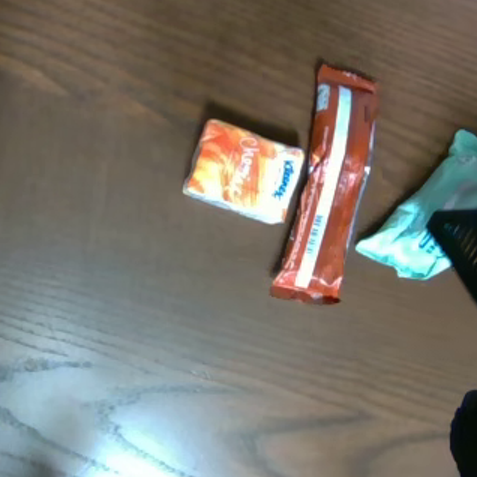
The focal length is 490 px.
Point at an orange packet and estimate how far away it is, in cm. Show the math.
Pixel: (309, 276)
Endpoints: (304, 300), (354, 74)
Apparent span = √((354 − 304)² + (300 − 74)²) = 231 px
Actual span ≈ 17.1 cm
Depth = focal length × actual span / apparent span = 490 × 17.1 / 231 = 36.3 cm
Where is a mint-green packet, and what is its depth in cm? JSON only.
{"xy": [476, 182], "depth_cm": 36.2}
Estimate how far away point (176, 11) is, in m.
0.351
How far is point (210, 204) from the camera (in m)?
0.362
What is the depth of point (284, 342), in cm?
37.6
